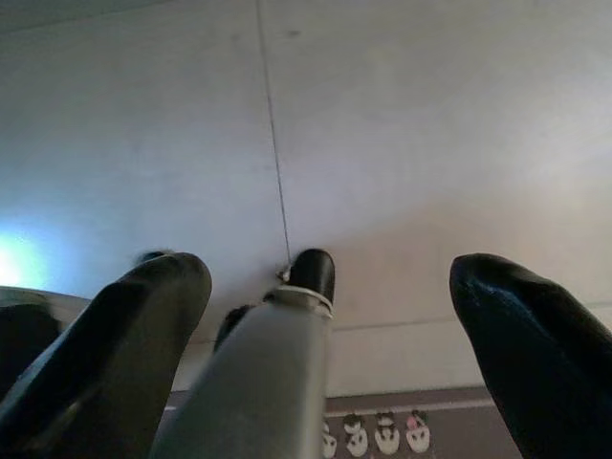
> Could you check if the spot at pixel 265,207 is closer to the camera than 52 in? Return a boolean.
true
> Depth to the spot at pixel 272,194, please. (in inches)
Approximately 25.6 in.
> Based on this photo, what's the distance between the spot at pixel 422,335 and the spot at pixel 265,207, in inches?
About 13.3 in.
